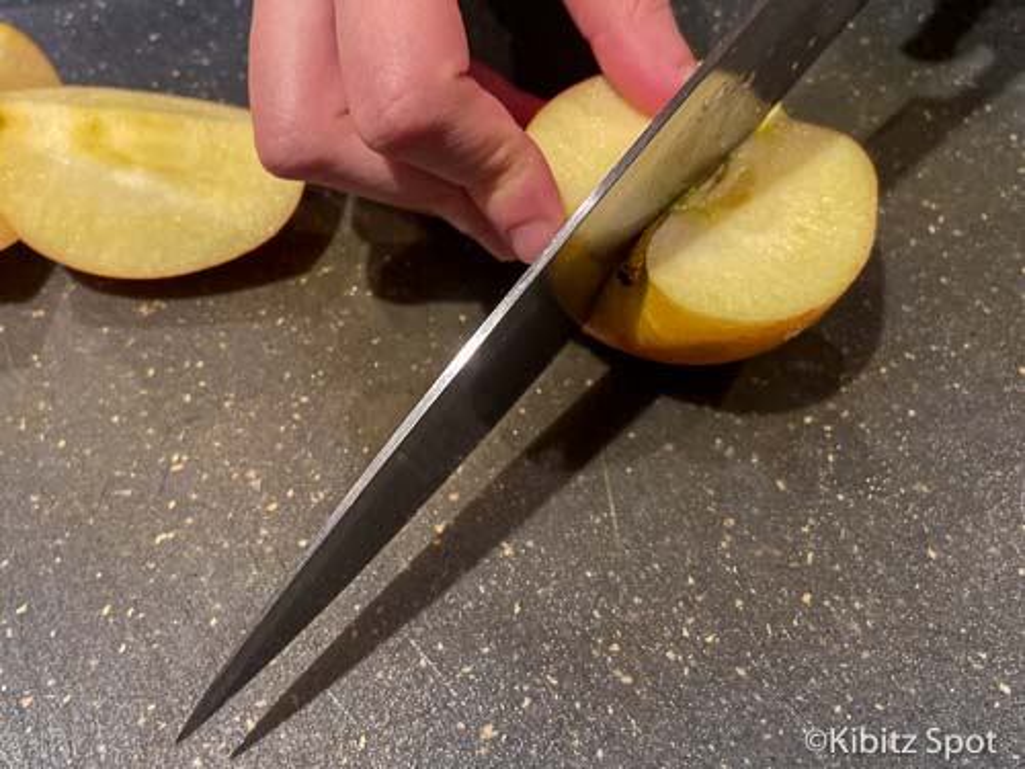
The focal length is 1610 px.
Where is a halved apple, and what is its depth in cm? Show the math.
Location: (722, 234)
Endpoints: (562, 193), (862, 267)
Size in the image = sqrt((862 - 562)**2 + (267 - 193)**2) = 309 px
Real size ~ 6.8 cm
Distance = focal length * real size / size in the image = 1610 * 6.8 / 309 = 35.4 cm
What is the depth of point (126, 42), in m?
0.44
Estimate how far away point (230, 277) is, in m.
0.40
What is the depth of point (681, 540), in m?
0.36
